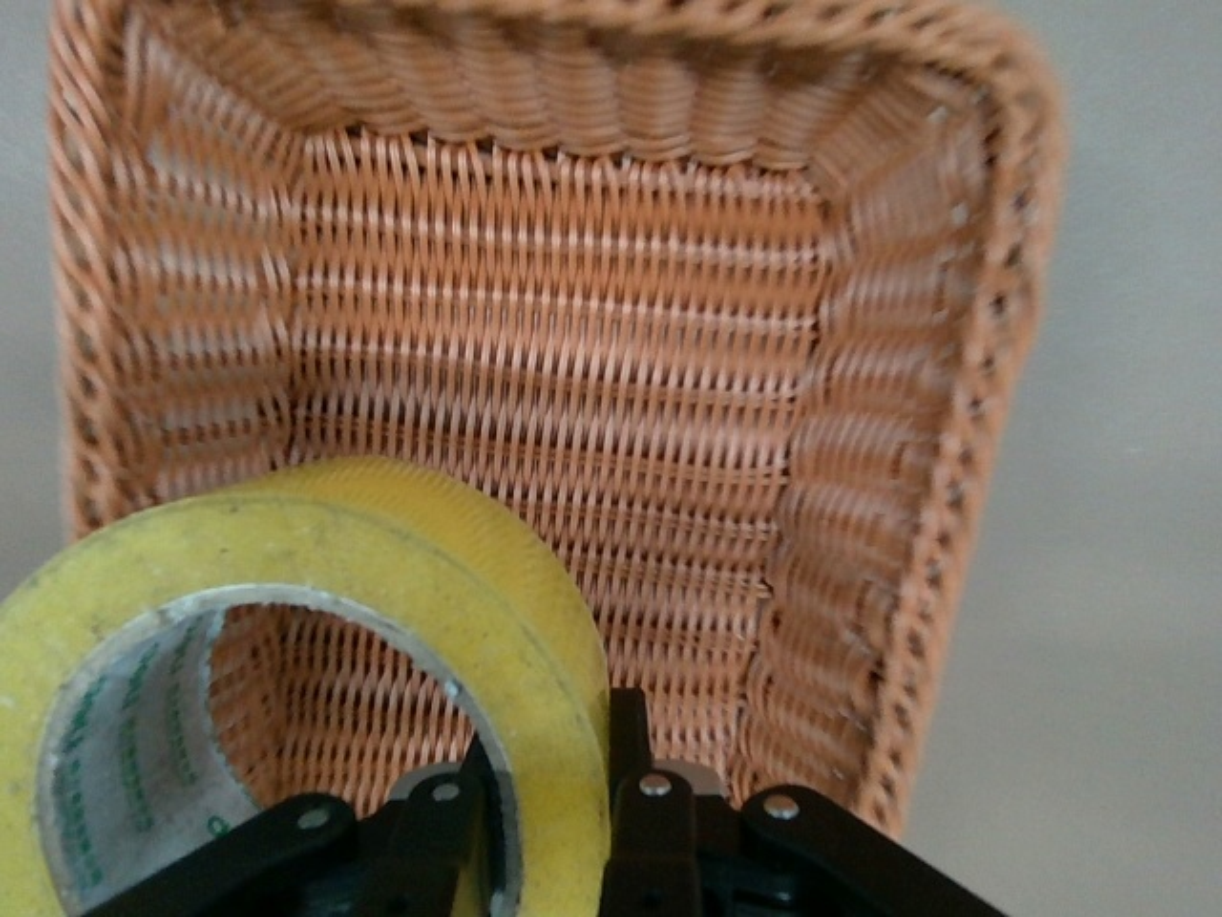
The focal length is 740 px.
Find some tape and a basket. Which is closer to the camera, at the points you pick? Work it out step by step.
Tape: pixel (117, 774), depth ≈ 13.6 cm
Basket: pixel (676, 272), depth ≈ 23.7 cm
Compare the depths: 13.6 < 23.7
Answer: tape
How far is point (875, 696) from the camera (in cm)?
20.1
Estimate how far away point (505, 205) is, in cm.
23.4
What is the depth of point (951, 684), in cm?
26.6
